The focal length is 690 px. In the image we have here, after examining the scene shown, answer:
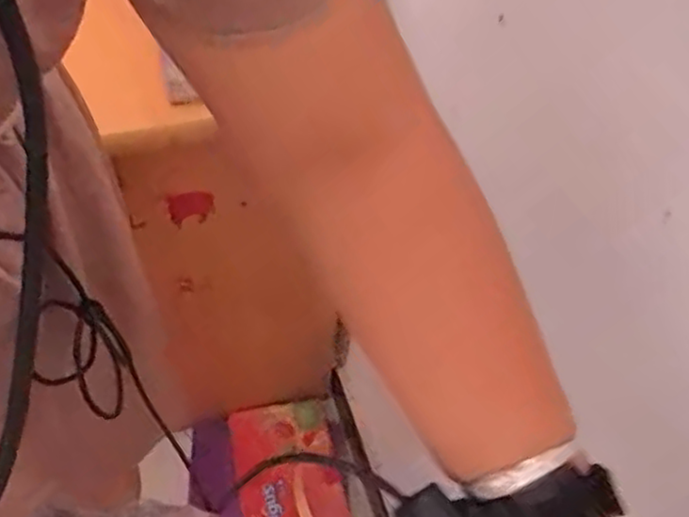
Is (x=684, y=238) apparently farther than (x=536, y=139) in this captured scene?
No

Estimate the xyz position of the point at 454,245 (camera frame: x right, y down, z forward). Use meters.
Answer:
(0.051, -0.006, 0.335)

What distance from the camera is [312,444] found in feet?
3.878

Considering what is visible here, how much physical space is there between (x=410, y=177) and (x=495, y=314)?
7.7 cm

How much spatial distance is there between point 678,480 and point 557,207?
213mm

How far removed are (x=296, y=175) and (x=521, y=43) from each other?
0.569ft

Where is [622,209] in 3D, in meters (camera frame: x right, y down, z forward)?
(0.166, -0.029, 0.438)

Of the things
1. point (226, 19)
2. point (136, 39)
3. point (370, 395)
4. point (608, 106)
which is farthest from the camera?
point (370, 395)

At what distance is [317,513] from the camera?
1119 mm

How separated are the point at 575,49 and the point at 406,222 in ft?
0.464

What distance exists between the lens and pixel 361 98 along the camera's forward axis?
311 millimetres

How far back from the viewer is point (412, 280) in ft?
1.127

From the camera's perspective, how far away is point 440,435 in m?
0.353

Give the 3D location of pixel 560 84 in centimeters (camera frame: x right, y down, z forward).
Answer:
(12.2, -9.9, 41.8)

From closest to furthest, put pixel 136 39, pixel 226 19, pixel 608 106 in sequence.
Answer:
pixel 226 19 → pixel 608 106 → pixel 136 39

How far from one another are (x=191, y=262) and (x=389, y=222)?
23.89 inches

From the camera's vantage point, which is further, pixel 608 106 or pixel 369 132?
pixel 608 106

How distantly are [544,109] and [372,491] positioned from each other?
0.842 meters

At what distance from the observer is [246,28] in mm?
256

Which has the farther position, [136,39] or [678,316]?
[136,39]

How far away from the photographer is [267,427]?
119.9 cm

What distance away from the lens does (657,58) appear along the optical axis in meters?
0.340

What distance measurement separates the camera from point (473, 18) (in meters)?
0.441
